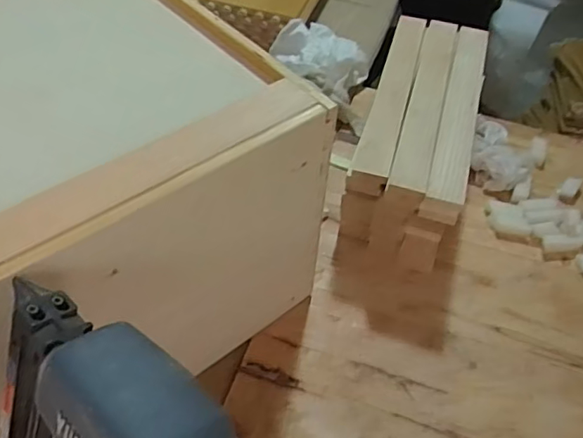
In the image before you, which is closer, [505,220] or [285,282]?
[285,282]

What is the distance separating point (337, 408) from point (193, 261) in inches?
9.11

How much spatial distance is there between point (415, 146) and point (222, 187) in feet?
0.971

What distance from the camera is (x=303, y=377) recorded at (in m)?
0.590

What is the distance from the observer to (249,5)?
953 millimetres

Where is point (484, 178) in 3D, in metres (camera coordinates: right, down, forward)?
(0.266, -0.056, 0.773)

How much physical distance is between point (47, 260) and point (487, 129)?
0.668 metres

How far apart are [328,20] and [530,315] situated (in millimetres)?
674

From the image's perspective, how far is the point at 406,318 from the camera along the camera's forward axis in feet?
2.111

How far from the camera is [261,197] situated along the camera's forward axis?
46.5cm

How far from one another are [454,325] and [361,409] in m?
0.152

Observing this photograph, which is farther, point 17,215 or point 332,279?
point 332,279

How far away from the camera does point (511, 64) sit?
4.724 feet

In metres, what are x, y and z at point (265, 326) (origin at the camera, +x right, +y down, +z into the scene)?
(-0.029, 0.118, 0.616)

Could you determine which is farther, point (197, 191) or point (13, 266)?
point (197, 191)

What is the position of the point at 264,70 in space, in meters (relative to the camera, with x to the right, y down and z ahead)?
(-0.023, -0.126, 0.476)

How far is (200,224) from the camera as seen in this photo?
17.03 inches

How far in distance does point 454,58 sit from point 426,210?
26.0cm

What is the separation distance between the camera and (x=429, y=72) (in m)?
0.726

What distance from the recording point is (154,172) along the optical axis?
39.0 cm

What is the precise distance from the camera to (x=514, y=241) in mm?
718

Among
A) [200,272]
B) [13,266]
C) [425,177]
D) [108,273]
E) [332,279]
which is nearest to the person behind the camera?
[13,266]

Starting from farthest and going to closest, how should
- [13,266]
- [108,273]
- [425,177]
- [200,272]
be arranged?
[425,177] > [200,272] > [108,273] > [13,266]
